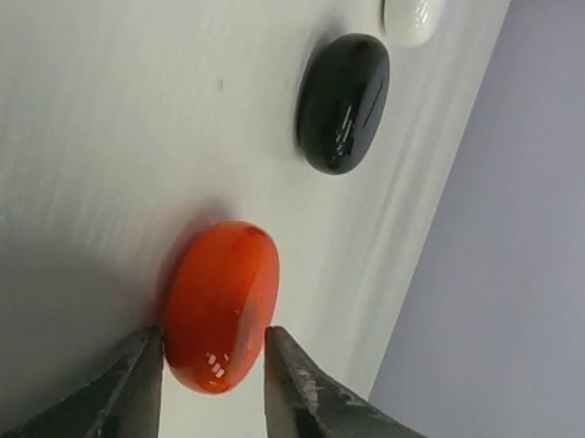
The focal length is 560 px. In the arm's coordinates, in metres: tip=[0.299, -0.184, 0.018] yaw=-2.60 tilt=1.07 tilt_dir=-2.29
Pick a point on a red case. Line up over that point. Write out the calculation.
Red case: pixel (222, 306)
Where the gripper would land: (209, 336)
Error right in the image ≈ 0.001 m
Error up in the image ≈ 0.011 m
Image right, in the arm's axes = (cos(yaw), sin(yaw)) = (cos(-2.60), sin(-2.60)) = (-0.857, -0.516)
Image up, in the arm's axes = (-sin(yaw), cos(yaw)) = (0.516, -0.857)
Move = error right * image right + error up * image up = 0.001 * (-0.857, -0.516) + 0.011 * (0.516, -0.857) = (0.005, -0.010) m
Target = tip + move = (0.299, -0.184) + (0.005, -0.010) = (0.304, -0.194) m
Distance to move = sqrt(0.005^2 + (-0.010)^2) = 0.011 m
Lined up to begin with (within 0.02 m)? 0.011 < 0.02, so yes
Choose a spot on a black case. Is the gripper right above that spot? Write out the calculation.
Black case: pixel (342, 104)
Where the gripper would land: (209, 336)
Error right in the image ≈ 0.080 m
Error up in the image ≈ 0.040 m
Image right, in the arm's axes = (cos(yaw), sin(yaw)) = (cos(-2.60), sin(-2.60)) = (-0.857, -0.516)
Image up, in the arm's axes = (-sin(yaw), cos(yaw)) = (0.516, -0.857)
Move = error right * image right + error up * image up = 0.080 * (-0.857, -0.516) + 0.040 * (0.516, -0.857) = (-0.048, -0.076) m
Target = tip + move = (0.299, -0.184) + (-0.048, -0.076) = (0.251, -0.260) m
Distance to move = sqrt((-0.048)^2 + (-0.076)^2) = 0.090 m
Lined up (within 0.02 m)? 0.090 >= 0.02, so no
